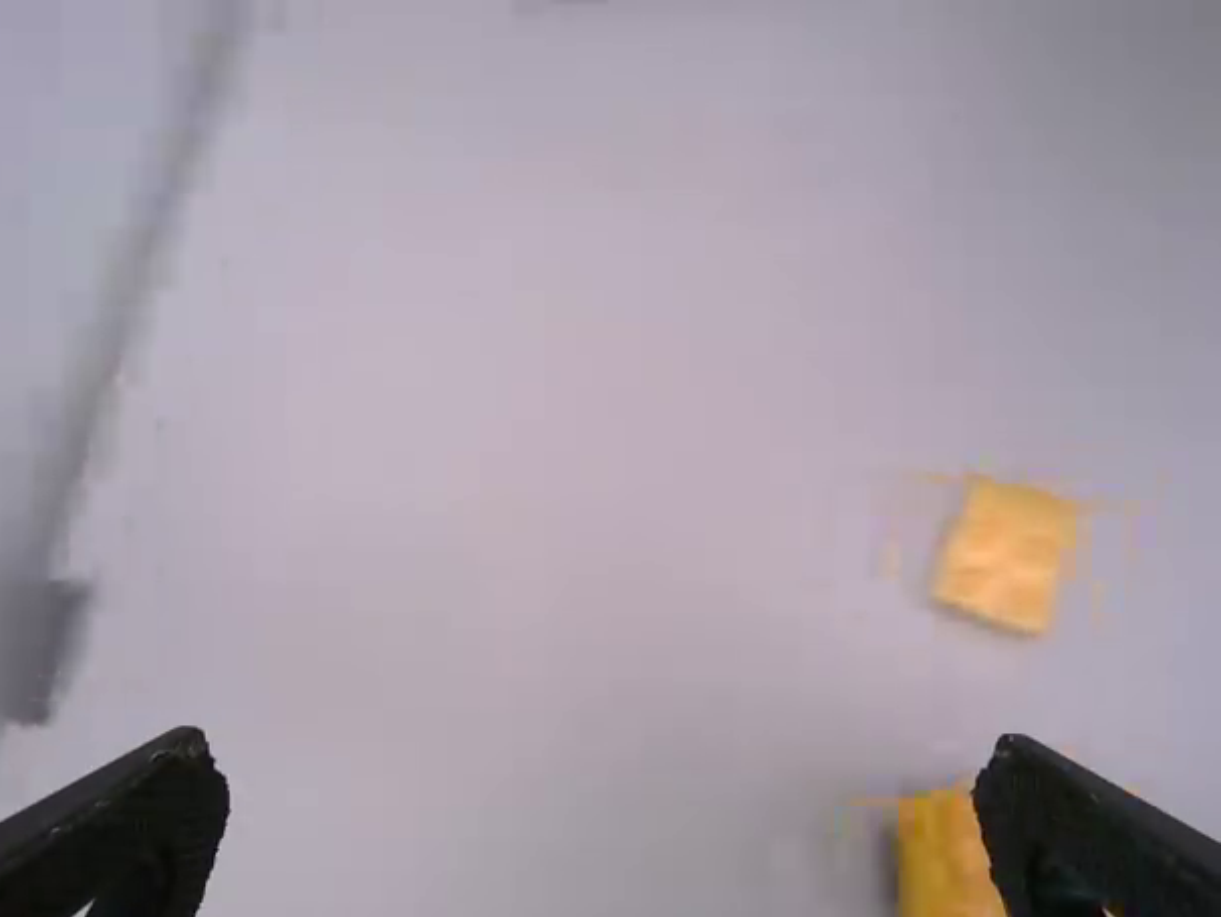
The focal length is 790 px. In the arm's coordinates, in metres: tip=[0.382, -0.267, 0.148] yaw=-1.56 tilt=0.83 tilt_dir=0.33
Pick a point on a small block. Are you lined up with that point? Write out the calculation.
Small block: pixel (1008, 555)
Spot straight below the gripper: (772, 763)
Error right in the picture ≈ 0.078 m
Error up in the picture ≈ 0.062 m
Picture right, in the arm's axes = (cos(yaw), sin(yaw)) = (cos(-1.56), sin(-1.56)) = (0.011, -1.000)
Picture up, in the arm's axes = (-sin(yaw), cos(yaw)) = (1.000, 0.011)
Move = error right * picture right + error up * picture up = 0.078 * (0.011, -1.000) + 0.062 * (1.000, 0.011) = (0.063, -0.077) m
New position = tip + move = (0.382, -0.267) + (0.063, -0.077) = (0.445, -0.344) m
Distance to move = sqrt(0.063^2 + (-0.077)^2) = 0.099 m
Lined up (within 0.02 m)? 0.099 >= 0.02, so no
